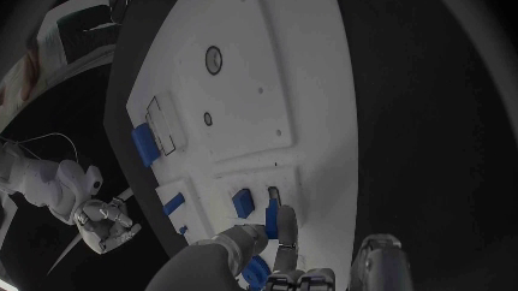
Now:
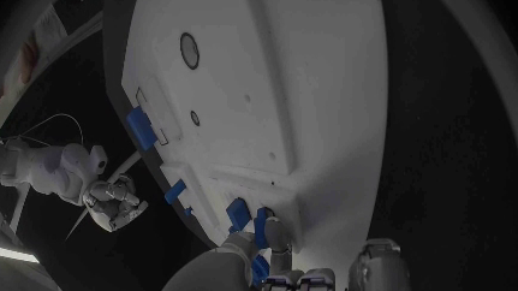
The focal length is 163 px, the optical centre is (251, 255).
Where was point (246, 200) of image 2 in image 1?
[251, 187]
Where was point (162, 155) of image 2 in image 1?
[159, 177]
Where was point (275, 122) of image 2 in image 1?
[282, 103]
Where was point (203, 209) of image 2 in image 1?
[200, 221]
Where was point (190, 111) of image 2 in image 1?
[204, 113]
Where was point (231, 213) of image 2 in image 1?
[237, 201]
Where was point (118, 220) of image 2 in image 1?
[108, 242]
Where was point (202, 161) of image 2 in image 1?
[205, 167]
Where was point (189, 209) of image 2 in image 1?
[183, 229]
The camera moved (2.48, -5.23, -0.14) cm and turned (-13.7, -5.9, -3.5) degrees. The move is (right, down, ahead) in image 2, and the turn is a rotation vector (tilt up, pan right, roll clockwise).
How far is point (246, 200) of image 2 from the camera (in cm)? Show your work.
In image 1: (251, 187)
Lens distortion: too large to triangulate
Depth by eye: about 14.7 cm
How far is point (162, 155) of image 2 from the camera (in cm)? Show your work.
In image 1: (159, 177)
Lens distortion: too large to triangulate
Depth by eye: about 28.4 cm
